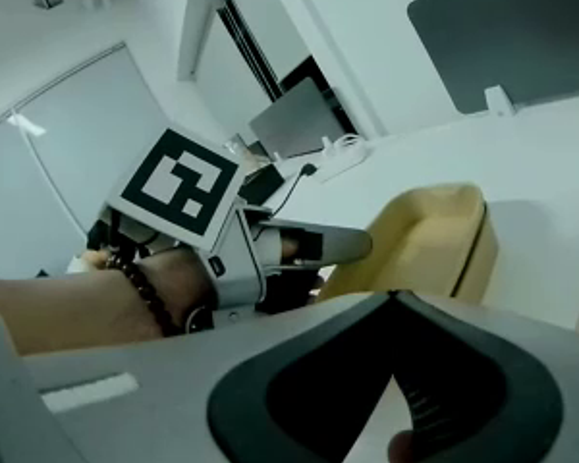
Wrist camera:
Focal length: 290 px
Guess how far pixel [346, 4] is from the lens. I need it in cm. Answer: Around 59.6 cm.
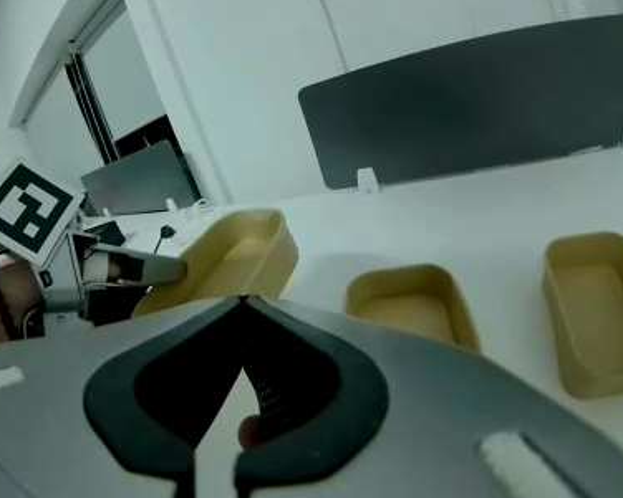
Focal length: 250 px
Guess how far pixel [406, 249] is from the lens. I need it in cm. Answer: Around 38.9 cm.
